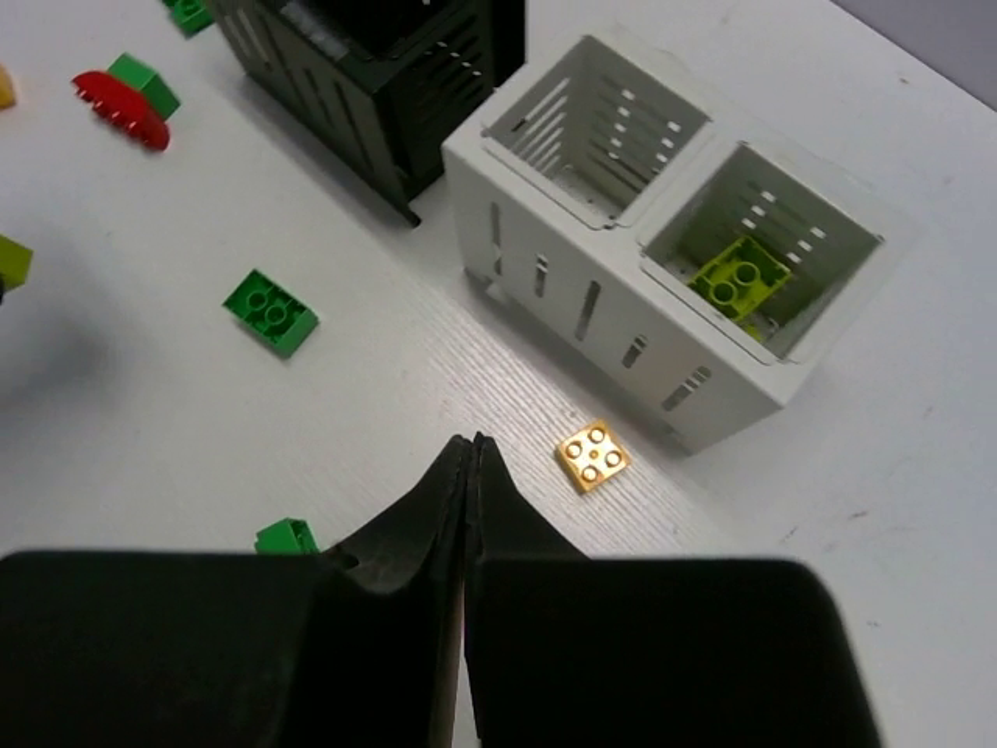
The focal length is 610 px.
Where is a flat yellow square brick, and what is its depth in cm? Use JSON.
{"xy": [594, 454], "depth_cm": 35.1}
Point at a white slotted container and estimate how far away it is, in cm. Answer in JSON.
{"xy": [561, 296], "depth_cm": 32.0}
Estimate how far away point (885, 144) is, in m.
0.42
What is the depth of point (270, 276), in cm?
40.8
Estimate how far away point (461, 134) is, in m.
0.28
